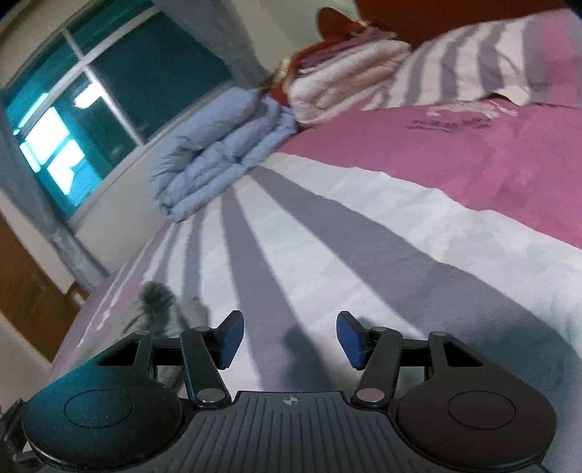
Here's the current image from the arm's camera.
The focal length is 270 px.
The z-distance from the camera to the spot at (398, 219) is 18.9 centimeters.
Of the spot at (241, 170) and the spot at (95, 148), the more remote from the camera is the spot at (95, 148).
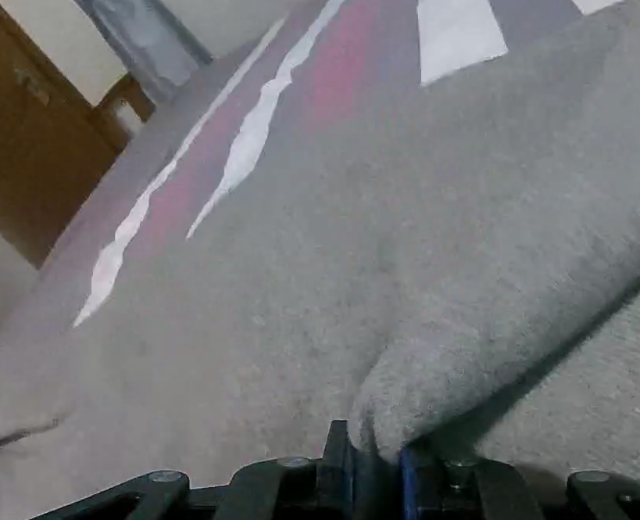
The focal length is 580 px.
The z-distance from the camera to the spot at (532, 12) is 31.2 centimeters.
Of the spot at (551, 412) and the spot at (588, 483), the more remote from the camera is the spot at (551, 412).
